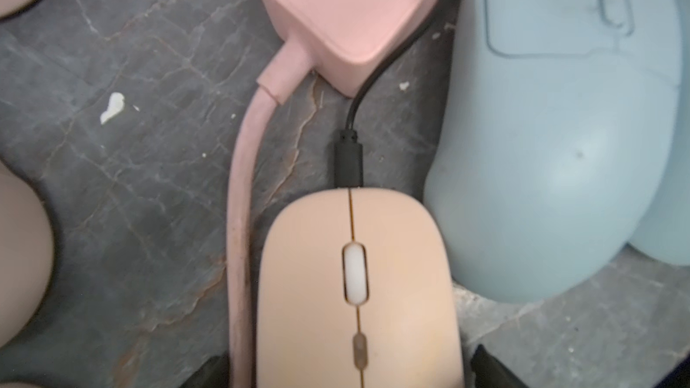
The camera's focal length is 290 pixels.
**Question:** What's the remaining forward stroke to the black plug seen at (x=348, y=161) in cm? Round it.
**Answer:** About 3 cm along the axis.

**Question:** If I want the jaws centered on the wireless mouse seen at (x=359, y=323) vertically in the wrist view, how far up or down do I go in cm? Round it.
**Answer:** 3 cm up in the wrist view.

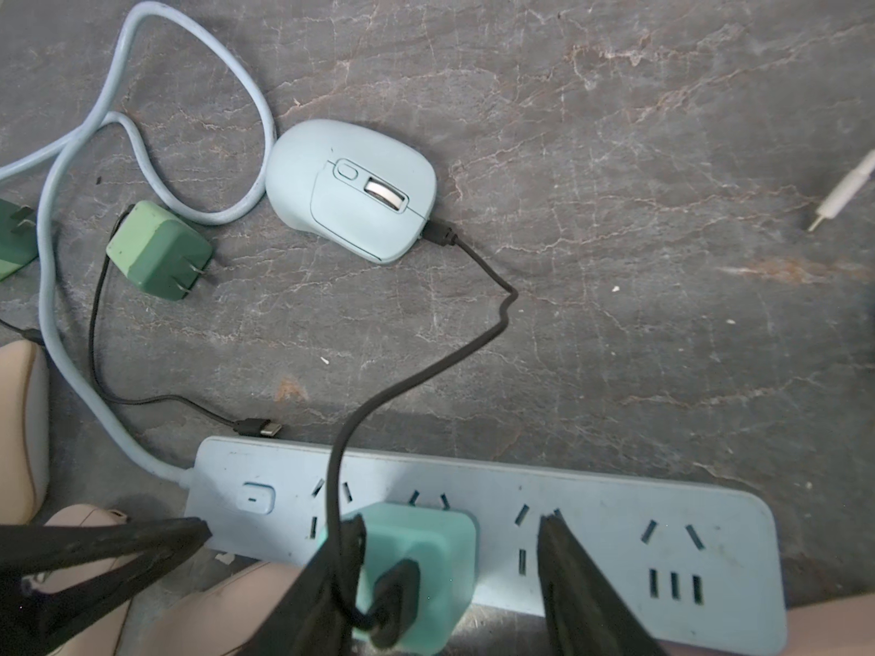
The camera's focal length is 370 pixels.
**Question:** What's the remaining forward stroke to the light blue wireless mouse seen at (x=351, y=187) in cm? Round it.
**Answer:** About 12 cm along the axis.

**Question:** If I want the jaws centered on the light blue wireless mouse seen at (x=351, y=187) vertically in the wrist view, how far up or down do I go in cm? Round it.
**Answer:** 6 cm up in the wrist view.

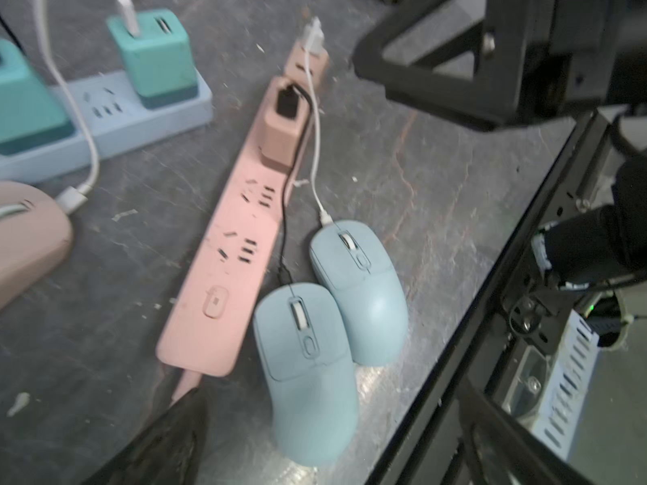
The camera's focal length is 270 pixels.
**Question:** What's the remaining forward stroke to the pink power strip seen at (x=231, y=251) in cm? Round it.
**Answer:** About 10 cm along the axis.

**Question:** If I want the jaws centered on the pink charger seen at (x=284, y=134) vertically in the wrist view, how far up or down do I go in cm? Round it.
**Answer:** 7 cm up in the wrist view.

